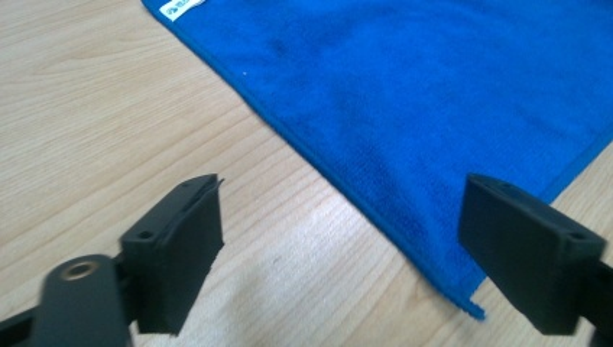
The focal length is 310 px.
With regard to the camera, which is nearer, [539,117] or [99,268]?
[99,268]

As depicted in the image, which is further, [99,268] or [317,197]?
[317,197]

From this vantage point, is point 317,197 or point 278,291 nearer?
point 278,291

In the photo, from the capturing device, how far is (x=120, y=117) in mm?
173

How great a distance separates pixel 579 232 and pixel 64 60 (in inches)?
10.31

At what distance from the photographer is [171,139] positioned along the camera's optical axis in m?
0.166

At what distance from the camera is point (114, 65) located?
0.195 meters

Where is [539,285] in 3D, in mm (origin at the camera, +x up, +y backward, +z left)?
(-25, -69, -52)

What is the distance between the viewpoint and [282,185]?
152mm

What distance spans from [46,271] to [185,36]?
6.22 inches

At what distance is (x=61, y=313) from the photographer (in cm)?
5.0

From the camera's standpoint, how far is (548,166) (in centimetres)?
16.1

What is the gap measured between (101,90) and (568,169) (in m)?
0.262

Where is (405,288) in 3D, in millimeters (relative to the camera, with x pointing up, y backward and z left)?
(-47, -128, -40)

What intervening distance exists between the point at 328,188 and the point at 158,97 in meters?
0.114

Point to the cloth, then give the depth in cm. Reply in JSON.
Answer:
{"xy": [434, 109], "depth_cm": 18.0}

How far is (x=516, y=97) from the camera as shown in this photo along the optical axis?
187mm

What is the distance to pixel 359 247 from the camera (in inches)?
5.39
